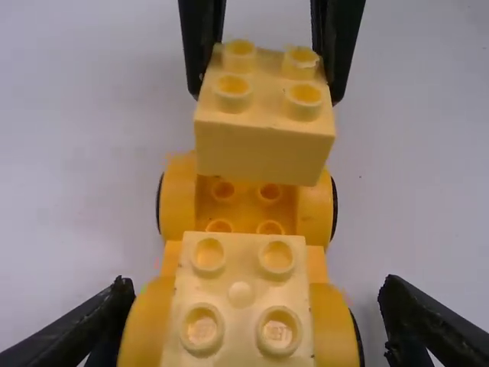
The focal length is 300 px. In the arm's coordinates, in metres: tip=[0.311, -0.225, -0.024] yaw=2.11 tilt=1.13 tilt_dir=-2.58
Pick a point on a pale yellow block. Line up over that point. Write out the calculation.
Pale yellow block: at (241, 293)
Where the gripper would land: (252, 294)
Error right in the picture ≈ -0.002 m
Error up in the picture ≈ -0.008 m
Picture right, in the arm's axes = (cos(yaw), sin(yaw)) = (cos(2.11), sin(2.11)) = (-0.513, 0.858)
Picture up, in the arm's axes = (-sin(yaw), cos(yaw)) = (-0.858, -0.513)
Move = error right * picture right + error up * picture up = -0.002 * (-0.513, 0.858) + (-0.008) * (-0.858, -0.513) = (0.008, 0.002) m
New position = tip + move = (0.311, -0.225) + (0.008, 0.002) = (0.319, -0.223) m
Distance to move = sqrt(0.008^2 + 0.002^2) = 0.008 m
Lined up before the move (within 0.02 m)? 0.008 < 0.02, so yes
